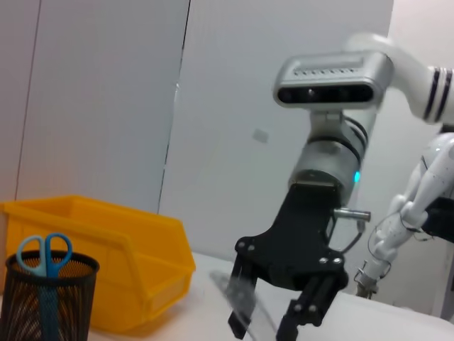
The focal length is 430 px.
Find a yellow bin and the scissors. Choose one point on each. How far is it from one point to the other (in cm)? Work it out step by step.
Yellow bin: at (150, 262), depth ≈ 60.3 cm
Scissors: at (46, 269), depth ≈ 42.4 cm
Difference in the image plane ≈ 7.8 cm
Depth difference = 60.3 − 42.4 = 17.9 cm
Straight-line distance = √(difference in the image plane² + depth difference²) = √(7.8² + 17.9²) = 19.5 cm
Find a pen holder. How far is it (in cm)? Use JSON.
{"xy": [43, 308], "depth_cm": 36.4}
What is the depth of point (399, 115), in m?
2.493
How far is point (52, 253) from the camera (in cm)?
43.7
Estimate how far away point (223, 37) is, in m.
0.891
